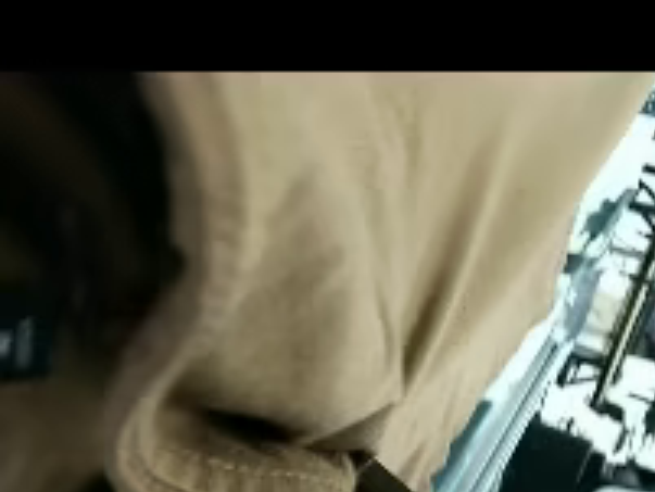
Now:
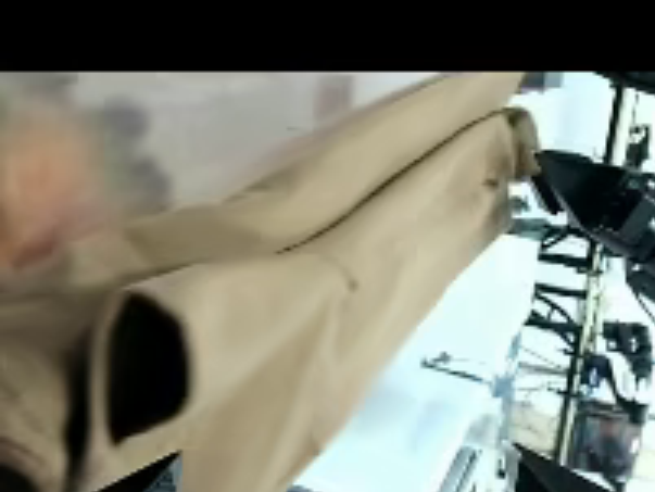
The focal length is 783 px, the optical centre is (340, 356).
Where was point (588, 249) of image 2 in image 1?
out of view
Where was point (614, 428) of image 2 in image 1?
out of view
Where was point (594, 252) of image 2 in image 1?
out of view
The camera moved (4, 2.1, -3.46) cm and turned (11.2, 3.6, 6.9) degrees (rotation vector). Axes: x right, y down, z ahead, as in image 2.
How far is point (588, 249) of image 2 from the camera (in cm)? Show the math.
In image 1: out of view, so can't triangulate
Estimated depth ≈ 266.8 cm
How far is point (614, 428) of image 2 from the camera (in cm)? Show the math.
In image 1: out of view, so can't triangulate
Estimated depth ≈ 304.5 cm
